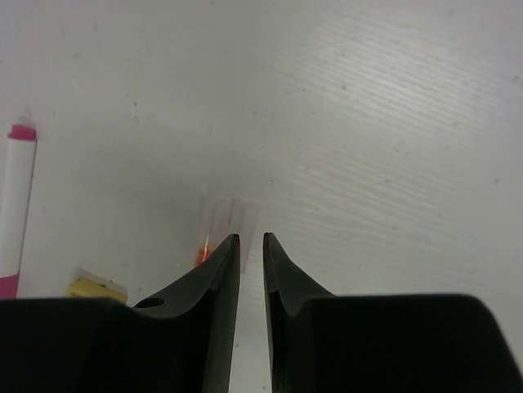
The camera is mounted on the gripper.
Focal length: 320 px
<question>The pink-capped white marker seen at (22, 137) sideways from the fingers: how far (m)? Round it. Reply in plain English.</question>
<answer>Roughly 0.13 m left for the pink-capped white marker seen at (22, 137).</answer>
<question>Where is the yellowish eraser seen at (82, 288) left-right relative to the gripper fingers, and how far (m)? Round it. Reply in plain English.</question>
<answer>It comes to 0.10 m left.</answer>
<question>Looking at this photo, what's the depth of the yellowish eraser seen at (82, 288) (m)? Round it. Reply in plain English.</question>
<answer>Maybe 0.19 m.</answer>
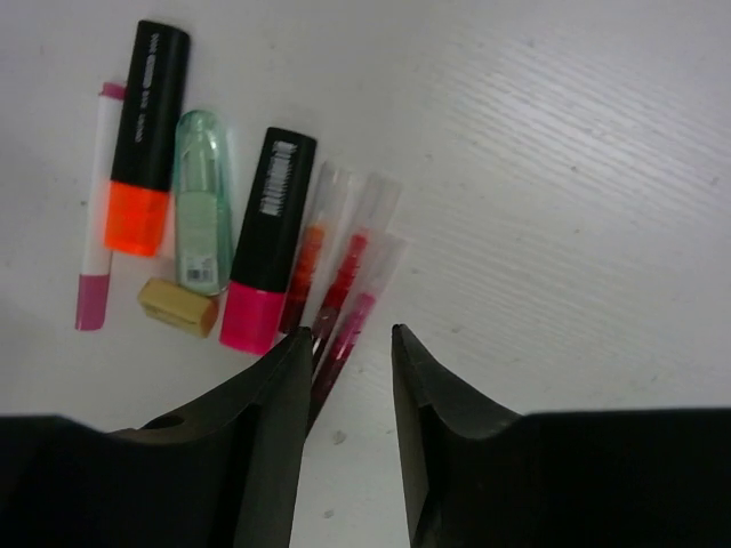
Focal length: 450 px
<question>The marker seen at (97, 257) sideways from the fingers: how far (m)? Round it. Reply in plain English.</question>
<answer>Roughly 0.13 m left for the marker seen at (97, 257).</answer>
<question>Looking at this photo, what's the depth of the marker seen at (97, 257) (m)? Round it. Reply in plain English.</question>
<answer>Maybe 0.22 m.</answer>
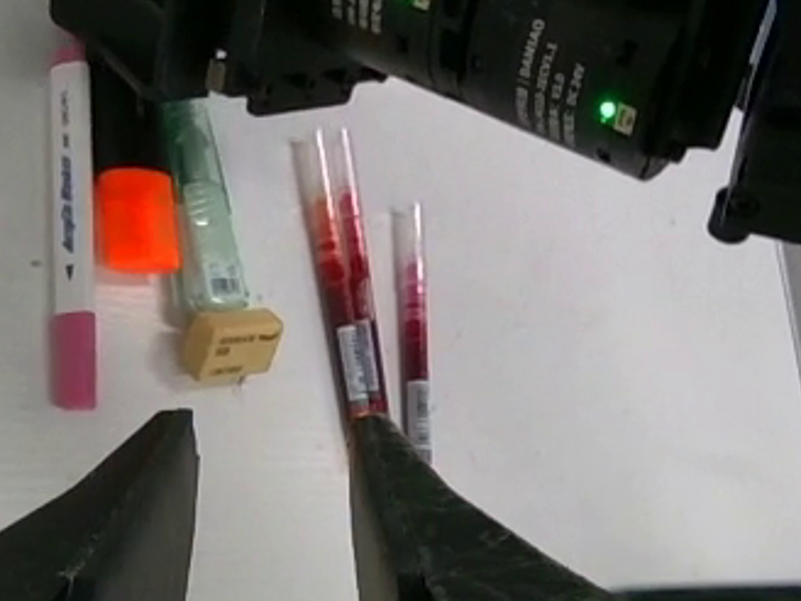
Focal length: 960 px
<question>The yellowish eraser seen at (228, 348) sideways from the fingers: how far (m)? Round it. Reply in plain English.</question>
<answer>Roughly 0.02 m left for the yellowish eraser seen at (228, 348).</answer>
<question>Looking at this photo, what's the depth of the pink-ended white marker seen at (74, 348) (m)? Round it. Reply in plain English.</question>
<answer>Maybe 0.30 m.</answer>
